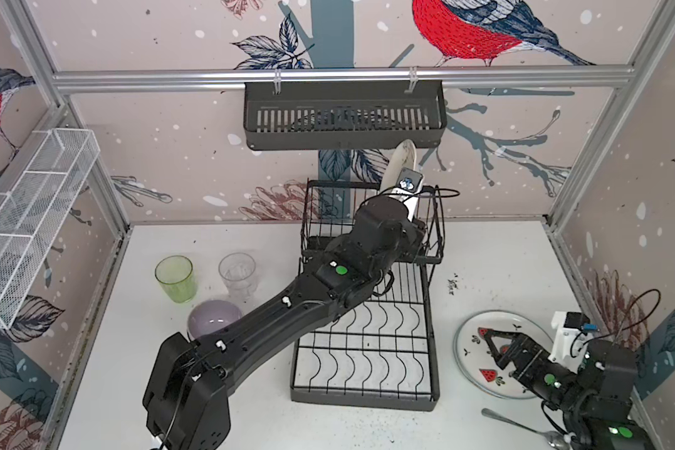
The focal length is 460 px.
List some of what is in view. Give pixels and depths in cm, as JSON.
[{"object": "green glass cup", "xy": [175, 272], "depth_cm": 102.7}, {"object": "cream plate", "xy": [404, 151], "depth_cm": 87.0}, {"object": "strawberry pattern plate", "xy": [473, 353], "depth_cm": 96.3}, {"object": "lilac ceramic bowl", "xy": [202, 321], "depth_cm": 94.1}, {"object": "clear glass cup", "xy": [238, 270], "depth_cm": 108.9}, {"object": "silver metal spoon", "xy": [559, 442], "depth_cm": 86.4}]
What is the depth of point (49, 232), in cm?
79.2
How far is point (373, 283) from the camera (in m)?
0.613
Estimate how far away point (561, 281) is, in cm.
111.4
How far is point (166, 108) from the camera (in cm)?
102.3
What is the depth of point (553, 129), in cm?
106.7
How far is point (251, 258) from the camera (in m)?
1.041
